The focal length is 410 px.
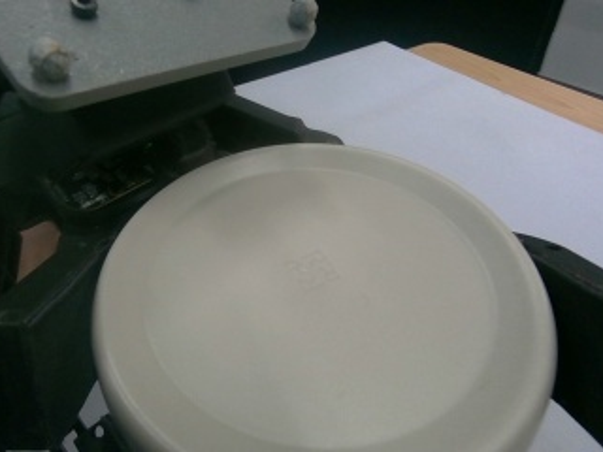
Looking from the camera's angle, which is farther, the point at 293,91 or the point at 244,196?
the point at 293,91

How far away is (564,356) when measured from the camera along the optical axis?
7.8 cm

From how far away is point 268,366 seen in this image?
2.48 inches

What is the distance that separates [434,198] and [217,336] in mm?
53

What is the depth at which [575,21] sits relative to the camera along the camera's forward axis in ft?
5.543

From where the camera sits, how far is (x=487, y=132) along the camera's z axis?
0.400 meters

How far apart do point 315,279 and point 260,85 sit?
455mm

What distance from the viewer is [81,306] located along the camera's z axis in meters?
0.070

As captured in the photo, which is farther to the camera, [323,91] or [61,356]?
[323,91]

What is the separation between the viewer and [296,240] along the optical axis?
0.263ft

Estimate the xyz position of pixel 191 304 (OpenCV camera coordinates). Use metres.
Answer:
(-0.019, 0.013, 0.069)

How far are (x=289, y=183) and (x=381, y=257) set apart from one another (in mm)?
26

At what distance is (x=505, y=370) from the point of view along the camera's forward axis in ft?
0.213

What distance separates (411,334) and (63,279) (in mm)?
59

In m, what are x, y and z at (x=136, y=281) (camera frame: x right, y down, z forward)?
(-0.029, 0.010, 0.071)

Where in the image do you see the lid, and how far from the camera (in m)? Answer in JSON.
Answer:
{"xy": [323, 302], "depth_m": 0.071}

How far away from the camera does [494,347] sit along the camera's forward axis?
6.8 cm

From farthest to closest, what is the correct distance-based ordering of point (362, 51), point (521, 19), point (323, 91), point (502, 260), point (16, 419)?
point (521, 19) > point (362, 51) > point (323, 91) > point (502, 260) > point (16, 419)
